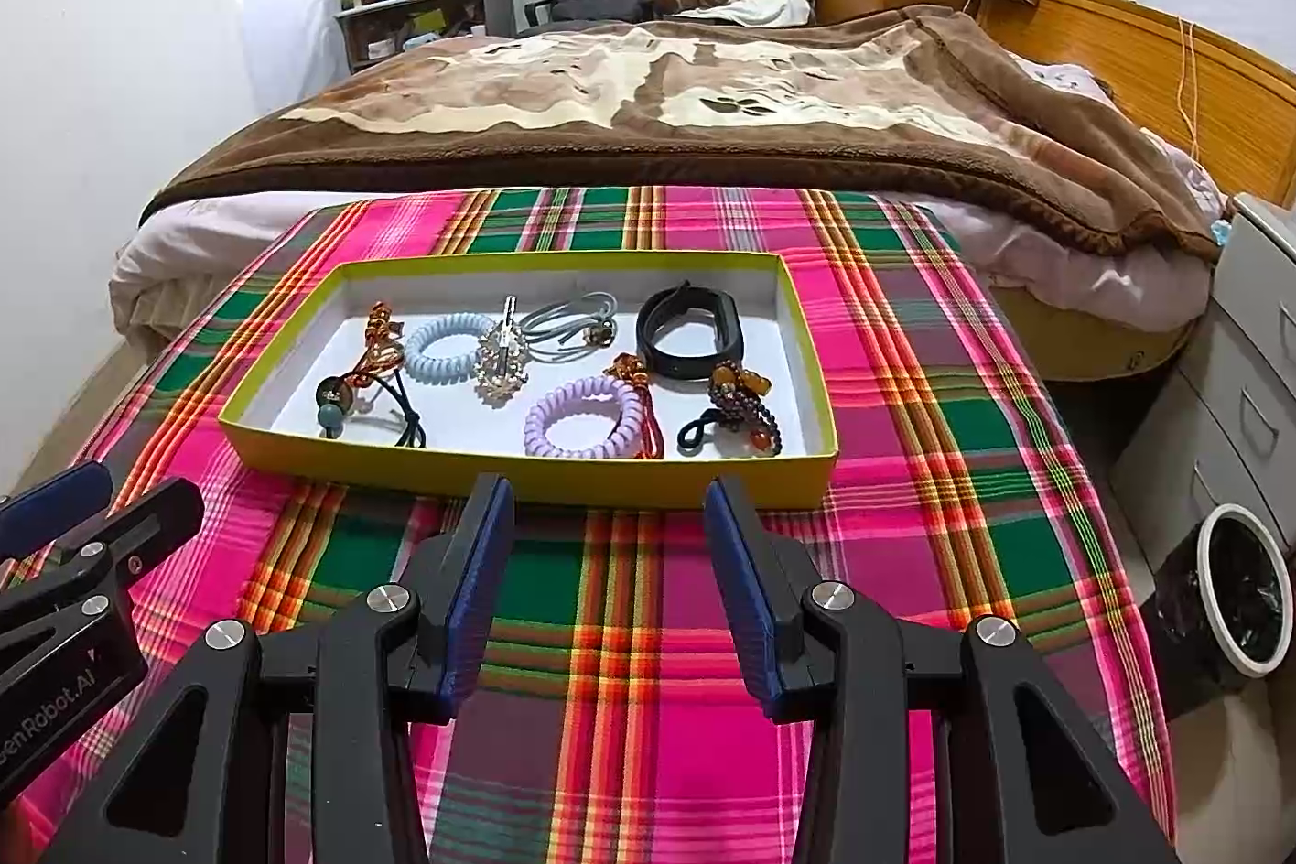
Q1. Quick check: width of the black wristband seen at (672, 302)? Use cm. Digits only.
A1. 5.3

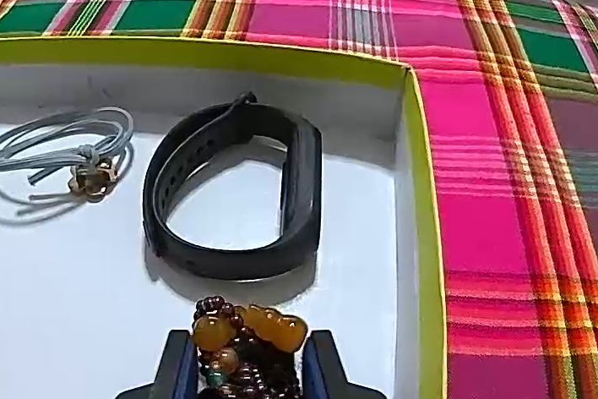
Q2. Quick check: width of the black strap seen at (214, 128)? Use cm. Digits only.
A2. 5.2

